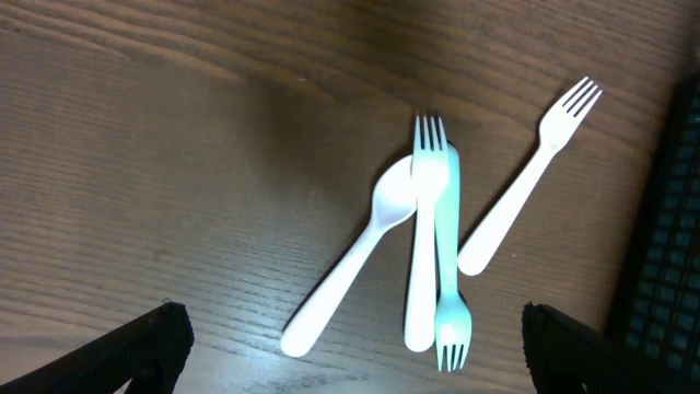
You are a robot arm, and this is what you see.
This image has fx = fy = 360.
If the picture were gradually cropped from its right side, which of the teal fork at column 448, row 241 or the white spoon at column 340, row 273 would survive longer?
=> the white spoon
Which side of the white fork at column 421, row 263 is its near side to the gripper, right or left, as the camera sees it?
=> left
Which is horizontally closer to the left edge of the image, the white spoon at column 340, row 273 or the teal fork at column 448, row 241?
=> the white spoon
